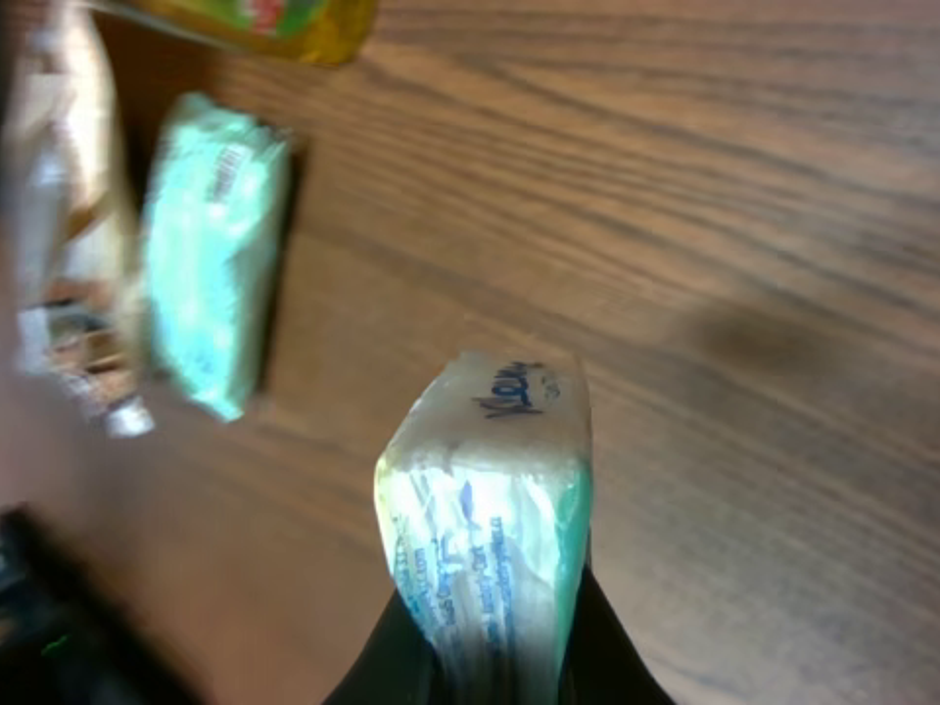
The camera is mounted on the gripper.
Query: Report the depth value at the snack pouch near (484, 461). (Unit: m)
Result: The camera is 0.066 metres from the snack pouch near (484, 461).
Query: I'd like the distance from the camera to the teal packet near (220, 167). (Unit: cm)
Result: Looks like 25.7 centimetres.
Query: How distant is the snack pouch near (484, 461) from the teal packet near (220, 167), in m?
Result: Looks like 0.241 metres.
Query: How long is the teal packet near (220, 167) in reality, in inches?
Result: around 5.1 inches
